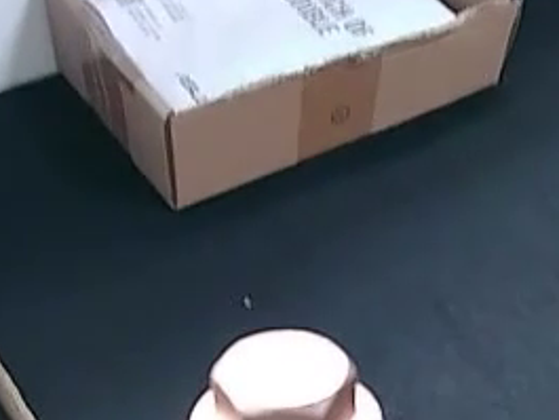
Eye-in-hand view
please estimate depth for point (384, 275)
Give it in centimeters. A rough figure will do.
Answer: 39 centimeters or so.
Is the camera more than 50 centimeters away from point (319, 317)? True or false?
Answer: false
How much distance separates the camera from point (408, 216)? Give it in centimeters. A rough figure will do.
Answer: I'd say 41 centimeters.
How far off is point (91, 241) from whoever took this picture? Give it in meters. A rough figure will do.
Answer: Roughly 0.40 meters from the viewpoint.
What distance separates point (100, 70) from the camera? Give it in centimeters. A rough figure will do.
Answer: 42 centimeters.
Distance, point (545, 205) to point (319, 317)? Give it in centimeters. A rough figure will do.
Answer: About 12 centimeters apart.
